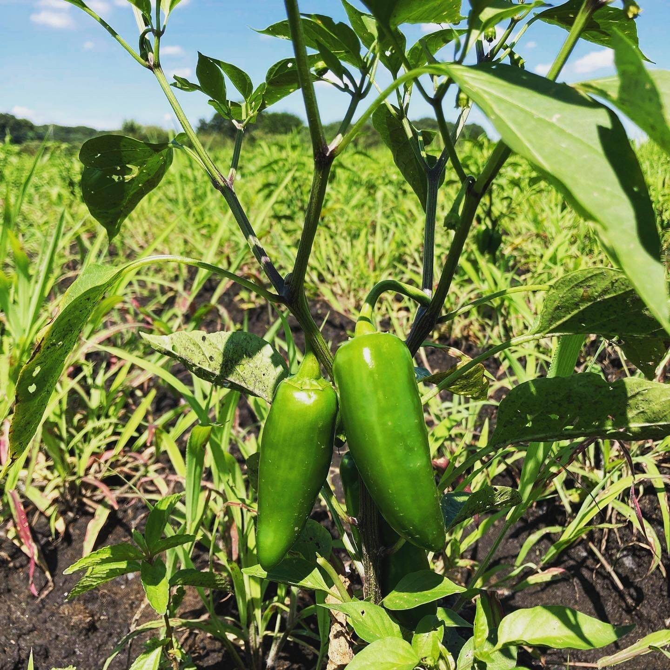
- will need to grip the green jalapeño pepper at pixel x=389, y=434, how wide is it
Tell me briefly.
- Best guess: 0.029 m.
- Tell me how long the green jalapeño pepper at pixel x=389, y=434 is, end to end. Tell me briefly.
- 0.090 m end to end.
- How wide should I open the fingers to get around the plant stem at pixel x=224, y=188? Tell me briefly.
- 0.005 m, roughly.
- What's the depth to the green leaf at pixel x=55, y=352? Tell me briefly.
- Approximately 0.340 m.
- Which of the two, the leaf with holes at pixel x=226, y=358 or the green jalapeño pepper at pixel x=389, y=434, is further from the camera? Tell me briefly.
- The leaf with holes sits farther back.
